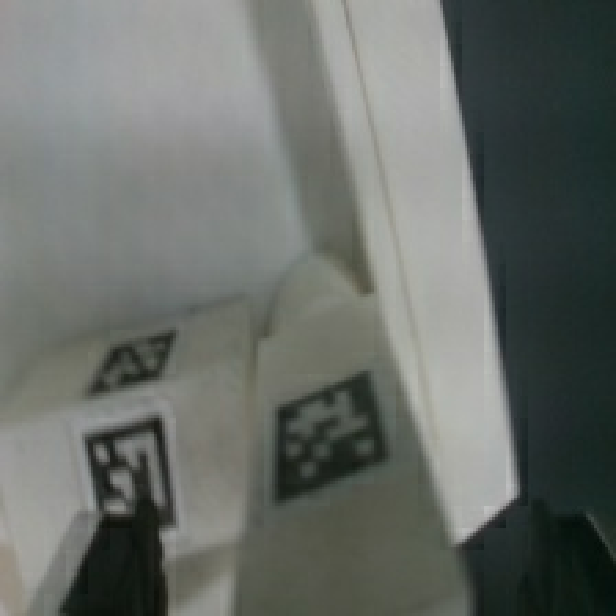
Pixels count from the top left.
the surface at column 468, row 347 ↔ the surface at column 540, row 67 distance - 2 inches
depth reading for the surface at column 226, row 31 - 5 inches
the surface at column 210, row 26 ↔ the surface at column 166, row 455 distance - 3 inches
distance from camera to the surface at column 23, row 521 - 4 inches
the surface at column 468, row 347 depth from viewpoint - 5 inches
